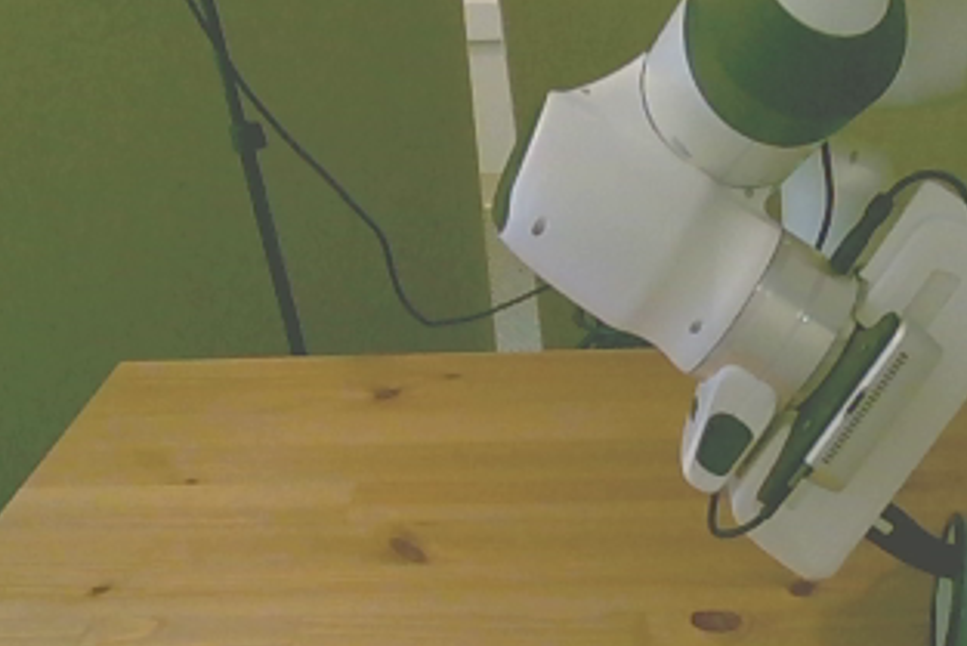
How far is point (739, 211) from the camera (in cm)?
58.5
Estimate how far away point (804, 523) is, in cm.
62.6
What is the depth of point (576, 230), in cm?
55.5
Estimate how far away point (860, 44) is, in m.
0.511
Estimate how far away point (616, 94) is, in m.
0.593
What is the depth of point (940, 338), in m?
0.596
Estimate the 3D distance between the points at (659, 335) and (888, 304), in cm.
11.3
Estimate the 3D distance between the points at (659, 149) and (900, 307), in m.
0.140
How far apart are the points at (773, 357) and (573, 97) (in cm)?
15.6
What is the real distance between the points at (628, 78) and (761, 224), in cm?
10.0
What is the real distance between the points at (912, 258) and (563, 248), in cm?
16.8
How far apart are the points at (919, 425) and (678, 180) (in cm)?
17.2
